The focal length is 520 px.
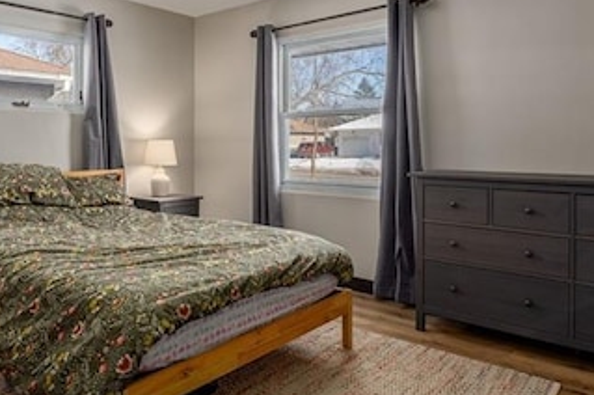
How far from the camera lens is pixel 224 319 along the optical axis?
2.16 meters

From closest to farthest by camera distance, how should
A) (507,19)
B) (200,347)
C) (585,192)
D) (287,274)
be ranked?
(200,347) < (287,274) < (585,192) < (507,19)

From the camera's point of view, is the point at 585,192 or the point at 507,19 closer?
the point at 585,192

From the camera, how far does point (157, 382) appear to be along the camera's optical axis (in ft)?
6.08

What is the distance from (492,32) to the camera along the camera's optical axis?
3.70 m

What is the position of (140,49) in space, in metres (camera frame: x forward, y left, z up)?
(4.56, 1.48, 1.39)

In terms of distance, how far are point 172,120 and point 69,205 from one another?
1.85m

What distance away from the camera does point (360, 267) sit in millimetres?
4367

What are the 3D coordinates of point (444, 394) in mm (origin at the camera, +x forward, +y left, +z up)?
(2695, -641, -906)

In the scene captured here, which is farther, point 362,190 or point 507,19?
point 362,190

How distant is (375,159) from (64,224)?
8.14 ft

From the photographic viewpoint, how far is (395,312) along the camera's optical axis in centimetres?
391

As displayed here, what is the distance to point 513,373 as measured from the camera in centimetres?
299

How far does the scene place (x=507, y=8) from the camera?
3632mm

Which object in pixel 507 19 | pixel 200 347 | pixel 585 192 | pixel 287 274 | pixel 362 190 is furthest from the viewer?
pixel 362 190

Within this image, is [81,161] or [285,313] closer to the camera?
[285,313]

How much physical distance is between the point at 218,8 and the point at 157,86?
0.97 metres

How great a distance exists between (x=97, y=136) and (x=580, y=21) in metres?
3.39

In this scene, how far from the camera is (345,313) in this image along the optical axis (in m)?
3.03

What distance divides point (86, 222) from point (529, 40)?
305 centimetres

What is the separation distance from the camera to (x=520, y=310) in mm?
3263

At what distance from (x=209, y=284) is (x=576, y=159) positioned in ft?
8.32

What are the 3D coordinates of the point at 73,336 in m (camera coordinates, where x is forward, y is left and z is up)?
(1.79, 0.82, -0.51)
